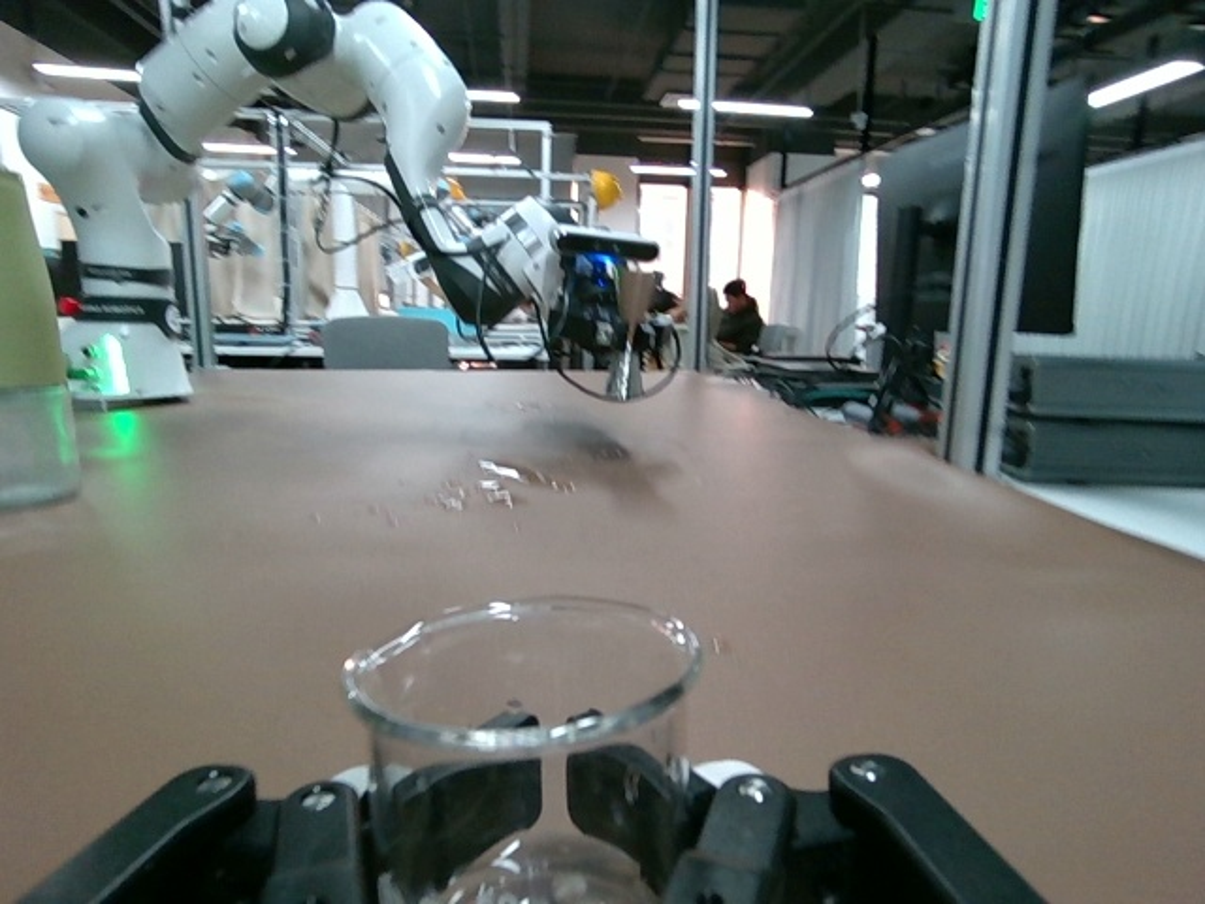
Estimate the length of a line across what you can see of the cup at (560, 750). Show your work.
Actual size: about 4.4 cm
Endpoints: (371, 750), (680, 750)
Size in the image = 680 - 371 = 309 px
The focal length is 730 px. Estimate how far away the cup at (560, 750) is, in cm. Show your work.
Depth = focal length * actual size / size in the image = 730 * 4.4 / 309 = 10.4 cm
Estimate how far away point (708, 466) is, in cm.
70.2
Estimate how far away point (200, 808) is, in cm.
9.5
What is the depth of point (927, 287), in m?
1.181
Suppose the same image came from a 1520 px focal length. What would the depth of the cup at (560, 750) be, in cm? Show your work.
Depth = focal length * actual size / size in the image = 1520 * 4.4 / 309 = 21.6 cm
